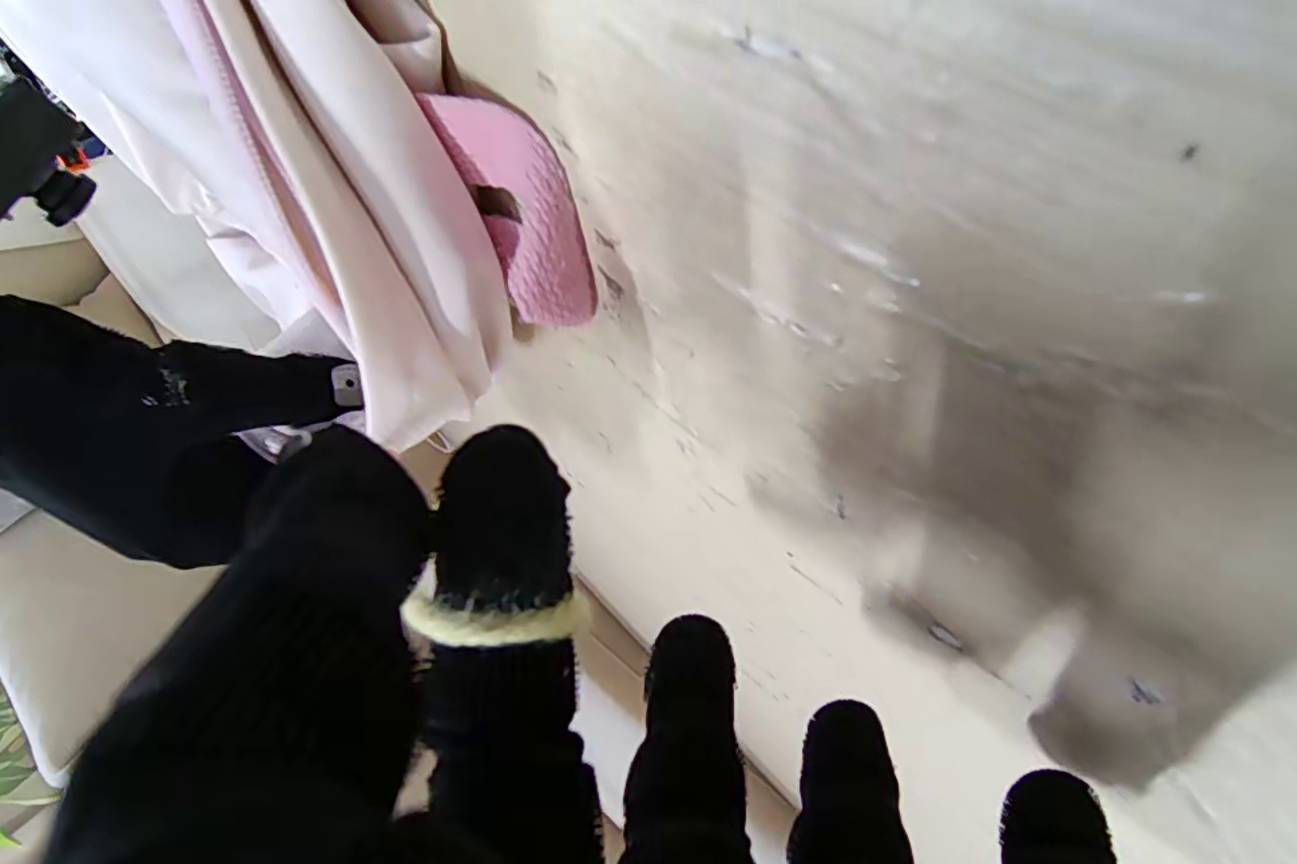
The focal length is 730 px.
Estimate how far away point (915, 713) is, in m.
0.204
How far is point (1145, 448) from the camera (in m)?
0.090
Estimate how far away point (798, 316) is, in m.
0.130
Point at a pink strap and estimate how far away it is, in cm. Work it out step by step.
Location: (502, 153)
Edges: (474, 99), (580, 324)
Span in pixels = sqrt((580 - 474)^2 + (324 - 99)^2) = 249 px
Actual span: about 6.0 cm
Distance from the camera = focal length * actual span / span in pixels = 730 * 6.0 / 249 = 17.6 cm
